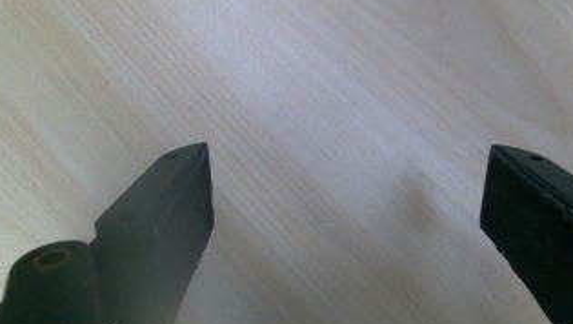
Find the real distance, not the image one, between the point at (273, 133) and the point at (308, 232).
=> Close to 3.5 centimeters.
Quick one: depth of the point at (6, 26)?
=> Looks like 14.4 centimeters.
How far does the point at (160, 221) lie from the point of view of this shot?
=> 7.1 centimeters.
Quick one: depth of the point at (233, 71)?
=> Its depth is about 13.9 centimeters.
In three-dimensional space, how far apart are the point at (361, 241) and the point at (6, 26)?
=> approx 14.6 centimeters
